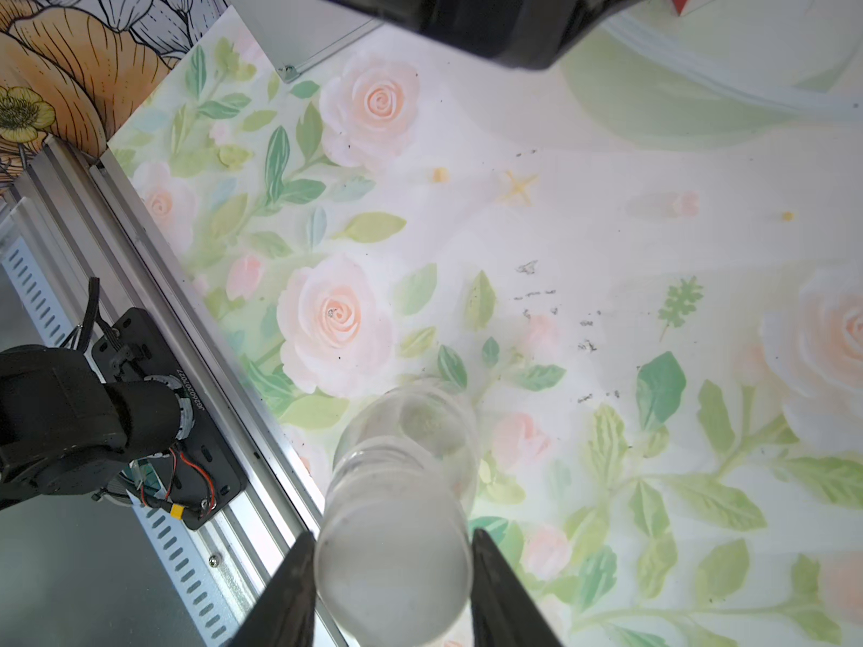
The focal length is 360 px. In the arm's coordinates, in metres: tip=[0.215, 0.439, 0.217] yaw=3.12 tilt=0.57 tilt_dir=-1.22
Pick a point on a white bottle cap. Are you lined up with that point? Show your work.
White bottle cap: pixel (391, 577)
Going straight down, the gripper lands at: (394, 544)
Offset right in the image ≈ 0.001 m
Offset up in the image ≈ -0.003 m
Image right, in the arm's axes = (cos(yaw), sin(yaw)) = (cos(3.12), sin(3.12)) = (-1.000, 0.022)
Image up, in the arm's axes = (-sin(yaw), cos(yaw)) = (-0.022, -1.000)
Move = offset right * image right + offset up * image up = 0.001 * (-1.000, 0.022) + (-0.003) * (-0.022, -1.000) = (-0.001, 0.003) m
New position = tip + move = (0.215, 0.439) + (-0.001, 0.003) = (0.214, 0.442) m
Distance to move = sqrt((-0.001)^2 + 0.003^2) = 0.003 m
Lined up (within 0.02 m)? 0.003 < 0.02, so yes
